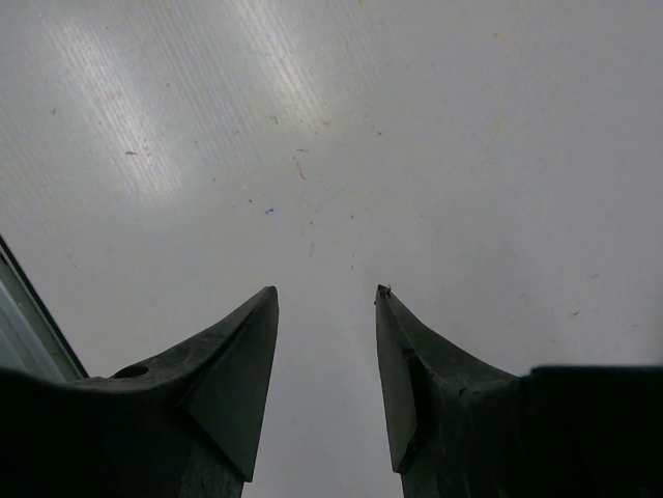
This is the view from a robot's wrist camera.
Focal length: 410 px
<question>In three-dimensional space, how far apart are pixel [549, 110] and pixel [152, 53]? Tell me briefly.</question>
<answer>The distance separating pixel [549, 110] and pixel [152, 53] is roughly 0.308 metres.</answer>
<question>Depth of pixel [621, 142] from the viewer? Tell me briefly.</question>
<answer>Seen from the camera, pixel [621, 142] lies at a depth of 0.336 metres.</answer>
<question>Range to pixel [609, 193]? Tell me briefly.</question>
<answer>Pixel [609, 193] sits 0.340 metres from the camera.</answer>
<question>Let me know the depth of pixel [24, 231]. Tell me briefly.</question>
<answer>In camera coordinates, pixel [24, 231] has a depth of 0.293 metres.</answer>
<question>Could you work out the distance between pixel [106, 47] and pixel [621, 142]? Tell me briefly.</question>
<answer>The segment joining pixel [106, 47] and pixel [621, 142] has a length of 0.408 metres.</answer>
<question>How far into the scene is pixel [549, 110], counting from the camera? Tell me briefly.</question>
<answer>The camera sees pixel [549, 110] at a depth of 0.327 metres.</answer>
